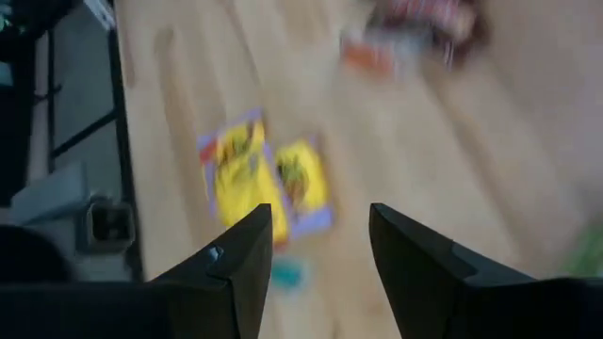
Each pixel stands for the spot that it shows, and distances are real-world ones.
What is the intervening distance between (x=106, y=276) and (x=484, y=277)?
37.0cm

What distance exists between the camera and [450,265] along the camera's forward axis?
65mm

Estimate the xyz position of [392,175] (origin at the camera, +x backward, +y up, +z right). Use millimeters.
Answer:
(-232, -6, 70)

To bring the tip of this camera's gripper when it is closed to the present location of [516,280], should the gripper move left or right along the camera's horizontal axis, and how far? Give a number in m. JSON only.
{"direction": "right", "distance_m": 0.032}

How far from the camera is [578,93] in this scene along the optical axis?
19.4 cm

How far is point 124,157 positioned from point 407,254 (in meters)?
0.379

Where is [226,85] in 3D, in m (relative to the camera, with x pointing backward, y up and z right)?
(-0.324, 0.087, -0.078)

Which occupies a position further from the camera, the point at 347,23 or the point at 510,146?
the point at 347,23

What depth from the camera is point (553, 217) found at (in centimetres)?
18.6

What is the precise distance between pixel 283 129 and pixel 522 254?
0.201 metres

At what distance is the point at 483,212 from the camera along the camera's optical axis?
20.2 centimetres

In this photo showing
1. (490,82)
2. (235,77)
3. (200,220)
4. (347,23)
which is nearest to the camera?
(490,82)

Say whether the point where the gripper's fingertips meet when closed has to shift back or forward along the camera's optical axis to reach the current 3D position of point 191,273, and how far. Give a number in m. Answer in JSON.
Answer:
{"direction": "back", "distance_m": 0.049}

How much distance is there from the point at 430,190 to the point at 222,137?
0.636 ft

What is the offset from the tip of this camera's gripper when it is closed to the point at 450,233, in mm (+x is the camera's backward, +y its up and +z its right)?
(-99, -26, 92)

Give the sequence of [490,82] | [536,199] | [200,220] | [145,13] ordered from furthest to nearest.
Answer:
[145,13]
[200,220]
[490,82]
[536,199]

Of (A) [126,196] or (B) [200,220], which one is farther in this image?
(A) [126,196]

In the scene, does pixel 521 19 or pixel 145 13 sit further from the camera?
pixel 145 13

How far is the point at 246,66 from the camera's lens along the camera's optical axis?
0.319m

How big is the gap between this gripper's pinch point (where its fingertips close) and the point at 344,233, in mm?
135

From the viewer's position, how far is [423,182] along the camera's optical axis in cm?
22.2

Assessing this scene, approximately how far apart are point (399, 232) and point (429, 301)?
0.019 metres

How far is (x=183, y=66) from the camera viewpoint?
0.361 m

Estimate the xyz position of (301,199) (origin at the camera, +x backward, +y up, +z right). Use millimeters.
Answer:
(-247, -25, 1)

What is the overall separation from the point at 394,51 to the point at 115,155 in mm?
341

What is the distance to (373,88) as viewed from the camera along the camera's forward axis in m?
0.254

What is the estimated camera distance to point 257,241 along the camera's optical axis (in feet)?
0.251
